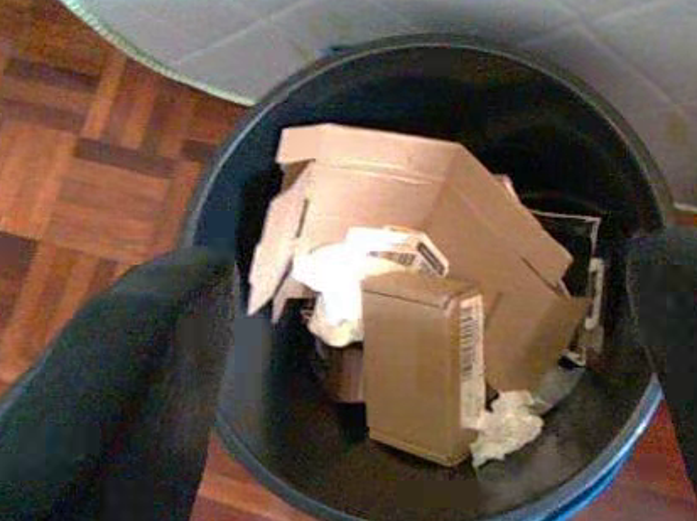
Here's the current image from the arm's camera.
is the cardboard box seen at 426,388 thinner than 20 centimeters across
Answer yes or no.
yes
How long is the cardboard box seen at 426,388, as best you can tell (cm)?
13.5 centimeters
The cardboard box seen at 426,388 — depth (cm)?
50.5 centimeters
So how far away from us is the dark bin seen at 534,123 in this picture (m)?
0.452 meters
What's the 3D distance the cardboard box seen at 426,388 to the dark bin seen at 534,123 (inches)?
8.2 inches
